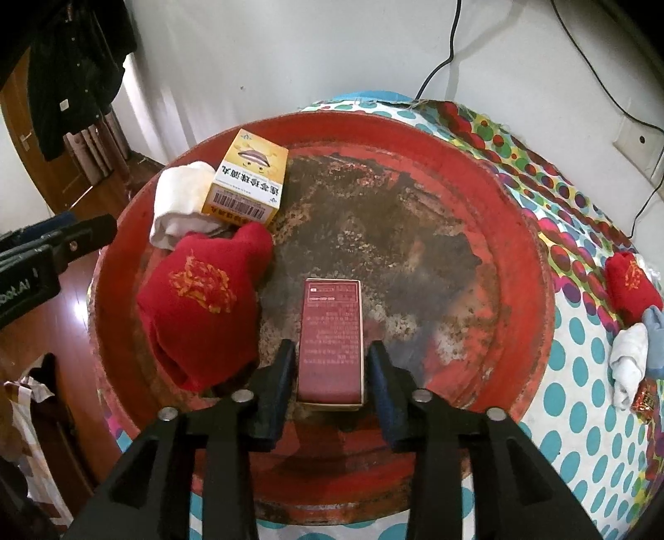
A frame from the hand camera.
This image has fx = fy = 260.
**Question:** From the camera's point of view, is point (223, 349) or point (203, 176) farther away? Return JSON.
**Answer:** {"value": "point (203, 176)"}

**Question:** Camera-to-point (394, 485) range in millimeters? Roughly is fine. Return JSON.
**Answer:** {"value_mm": 72}

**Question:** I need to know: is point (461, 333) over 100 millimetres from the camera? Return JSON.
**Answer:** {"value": true}

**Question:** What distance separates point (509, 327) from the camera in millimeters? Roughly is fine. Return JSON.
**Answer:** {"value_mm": 135}

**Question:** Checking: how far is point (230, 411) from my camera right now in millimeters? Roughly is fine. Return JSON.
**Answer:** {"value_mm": 68}

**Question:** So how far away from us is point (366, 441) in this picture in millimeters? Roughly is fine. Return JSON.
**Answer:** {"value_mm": 110}

